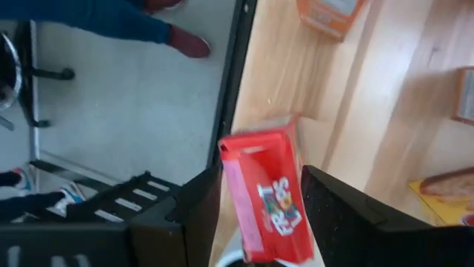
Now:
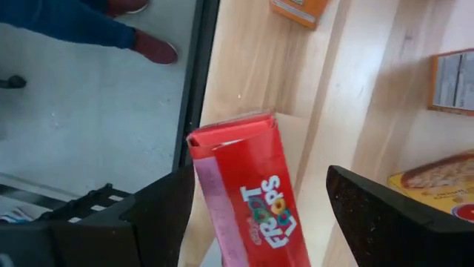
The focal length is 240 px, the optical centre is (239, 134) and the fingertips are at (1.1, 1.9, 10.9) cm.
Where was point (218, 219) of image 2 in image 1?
[240, 209]
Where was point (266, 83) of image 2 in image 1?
[294, 90]
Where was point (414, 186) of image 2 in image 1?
[432, 193]
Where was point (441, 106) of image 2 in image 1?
[465, 118]
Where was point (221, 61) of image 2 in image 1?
[254, 69]
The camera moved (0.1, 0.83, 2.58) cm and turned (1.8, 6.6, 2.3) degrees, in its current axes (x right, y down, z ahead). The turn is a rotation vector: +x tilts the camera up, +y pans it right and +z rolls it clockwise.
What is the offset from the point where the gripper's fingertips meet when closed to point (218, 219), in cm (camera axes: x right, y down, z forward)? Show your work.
Same point in image 1: (240, 209)
Lens distortion: small
Corrected for the turn = (240, 209) rotated by (-1.8, -6.6, -2.3) degrees = (215, 218)
Parallax in x = 215 - 218 = -3 px, too small to triangulate
Estimated depth ≈ 9.2 cm
Right of the camera = (x - centre x) * depth / focal length = (218 - 239) * 9.2 / 240 = -0.8 cm
Down from the camera = (y - centre y) * depth / focal length = (219 - 134) * 9.2 / 240 = 3.3 cm
Offset = (right, down, depth) - fingertips = (-0.8, 3.3, 9.2) - (1.1, 1.9, 10.9) = (-1.9, 1.4, -1.7) cm
Is that point where the fingertips would close? yes
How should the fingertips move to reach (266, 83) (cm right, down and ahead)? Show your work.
Same point in image 1: (294, 90)
Lens distortion: small
Corrected for the turn = (294, 90) rotated by (-1.8, -6.6, -2.3) degrees = (264, 97)
Parallax in y = 97 - 83 = 14 px
Pixels from centre = 97 - 134 = -37 px
Depth = (focal length * move down - pixels from centre * move ahead) / parallax = (240 * 0.83 - (-37) * 2.58) / 14 = (199.2 - (-95.46)) / 14 = 294.66 / 14 = 21.0 cm
Right of the camera = (x - centre x) * depth / focal length = (266 - 239) * 21.0 / 240 = 2.4 cm
Down from the camera = (y - centre y) * depth / focal length = (83 - 134) * 21.0 / 240 = -4.5 cm
Offset = (right, down, depth) - fingertips = (2.4, -4.5, 21.0) - (1.1, 1.9, 10.9) = (1.3, -6.4, 10.1) cm
Is that point where the fingertips would close? no
